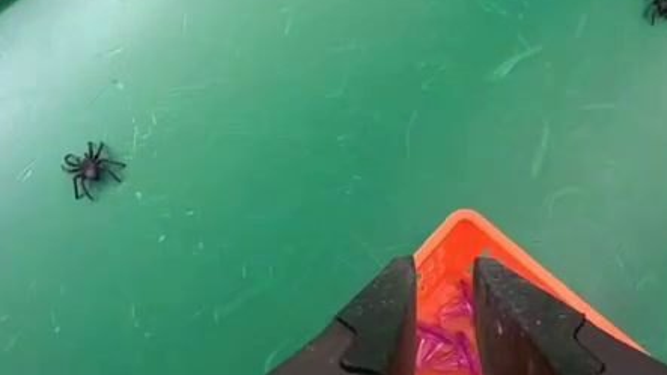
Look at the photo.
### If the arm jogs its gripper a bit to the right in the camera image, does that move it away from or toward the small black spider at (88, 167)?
away from

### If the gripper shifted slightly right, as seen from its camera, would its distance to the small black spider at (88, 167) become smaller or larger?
larger

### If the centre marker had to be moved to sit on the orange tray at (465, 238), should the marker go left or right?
right

